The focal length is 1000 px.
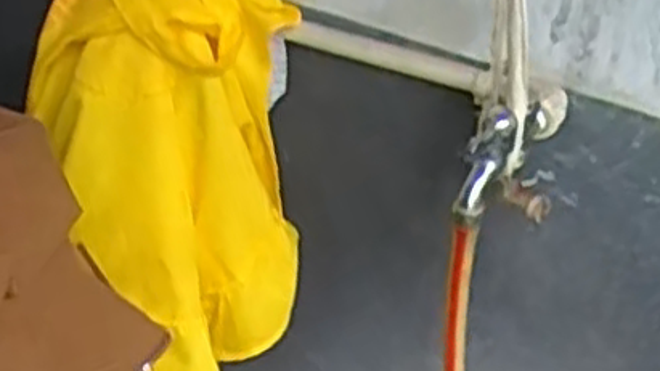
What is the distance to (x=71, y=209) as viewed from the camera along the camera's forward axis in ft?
2.428

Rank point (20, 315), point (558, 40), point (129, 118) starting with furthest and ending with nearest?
1. point (129, 118)
2. point (558, 40)
3. point (20, 315)

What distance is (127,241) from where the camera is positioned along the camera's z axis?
92.5 cm

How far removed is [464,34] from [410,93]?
89 millimetres

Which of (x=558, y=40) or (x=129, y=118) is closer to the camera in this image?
(x=558, y=40)

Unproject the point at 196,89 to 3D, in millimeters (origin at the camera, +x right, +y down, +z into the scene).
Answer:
(-120, -87, 898)

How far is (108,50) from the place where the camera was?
878mm

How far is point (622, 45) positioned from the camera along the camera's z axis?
2.553ft

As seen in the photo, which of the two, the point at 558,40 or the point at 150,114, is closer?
the point at 558,40

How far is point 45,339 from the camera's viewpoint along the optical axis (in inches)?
26.41

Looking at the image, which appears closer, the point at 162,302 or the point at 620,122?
the point at 620,122

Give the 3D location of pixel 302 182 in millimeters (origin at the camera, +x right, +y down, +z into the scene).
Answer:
(-28, -3, 1021)

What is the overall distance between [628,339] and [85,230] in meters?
0.495

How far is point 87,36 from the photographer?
34.58 inches

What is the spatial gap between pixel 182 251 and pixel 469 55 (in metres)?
0.321

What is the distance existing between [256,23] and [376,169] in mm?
189

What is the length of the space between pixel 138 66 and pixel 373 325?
1.221 ft

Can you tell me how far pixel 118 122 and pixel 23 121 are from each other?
14.9 cm

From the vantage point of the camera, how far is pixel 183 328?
3.087 feet

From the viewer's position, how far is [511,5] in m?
0.676

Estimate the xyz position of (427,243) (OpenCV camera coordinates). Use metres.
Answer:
(0.097, 0.057, 0.987)

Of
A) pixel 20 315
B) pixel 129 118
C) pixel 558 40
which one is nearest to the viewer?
pixel 20 315

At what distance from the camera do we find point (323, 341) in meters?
1.094
